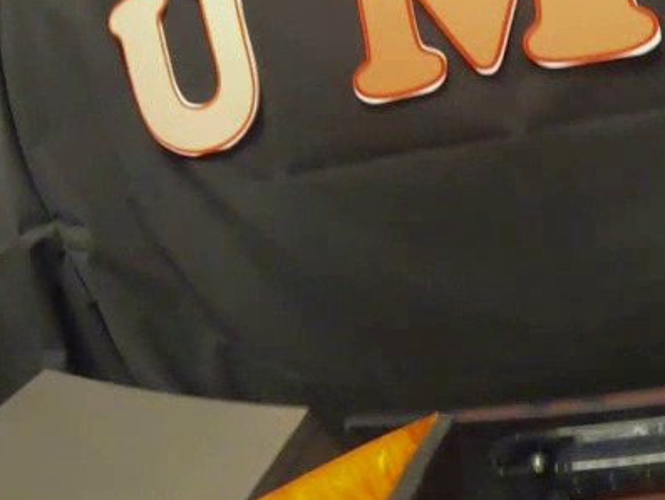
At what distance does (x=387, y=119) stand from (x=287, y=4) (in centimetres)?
24.1

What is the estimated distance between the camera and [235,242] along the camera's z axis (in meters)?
0.885

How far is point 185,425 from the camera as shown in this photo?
16.82 inches

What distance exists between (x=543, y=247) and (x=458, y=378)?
0.284 metres

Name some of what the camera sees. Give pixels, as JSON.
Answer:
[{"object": "lid", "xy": [620, 494]}]

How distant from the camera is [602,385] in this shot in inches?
26.85

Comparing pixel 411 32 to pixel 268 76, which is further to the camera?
pixel 268 76

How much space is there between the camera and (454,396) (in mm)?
808

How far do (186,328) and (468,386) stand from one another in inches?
22.68

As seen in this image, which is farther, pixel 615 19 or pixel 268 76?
pixel 268 76

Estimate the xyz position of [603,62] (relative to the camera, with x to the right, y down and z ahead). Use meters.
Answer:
(0.290, -0.242, 0.511)

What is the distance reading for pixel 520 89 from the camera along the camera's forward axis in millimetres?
571

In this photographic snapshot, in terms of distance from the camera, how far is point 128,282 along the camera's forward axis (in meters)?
1.103

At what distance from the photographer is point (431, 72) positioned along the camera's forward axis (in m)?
0.613

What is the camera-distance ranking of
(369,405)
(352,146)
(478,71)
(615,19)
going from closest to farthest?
(615,19)
(478,71)
(352,146)
(369,405)

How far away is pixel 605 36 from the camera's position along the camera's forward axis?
49.8cm

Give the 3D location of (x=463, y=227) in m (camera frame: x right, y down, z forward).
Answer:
(0.167, -0.033, 0.676)

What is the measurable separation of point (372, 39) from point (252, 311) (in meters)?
0.544
